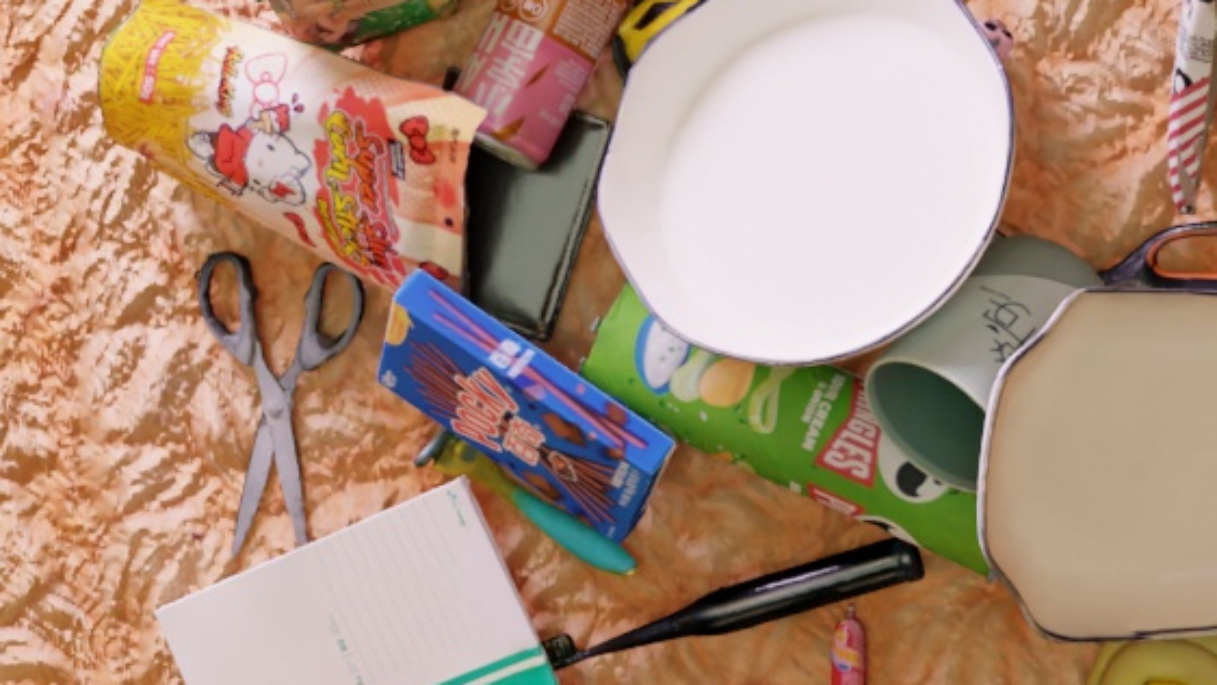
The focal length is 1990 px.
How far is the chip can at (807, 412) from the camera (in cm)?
100.3
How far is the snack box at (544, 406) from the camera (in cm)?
100.9
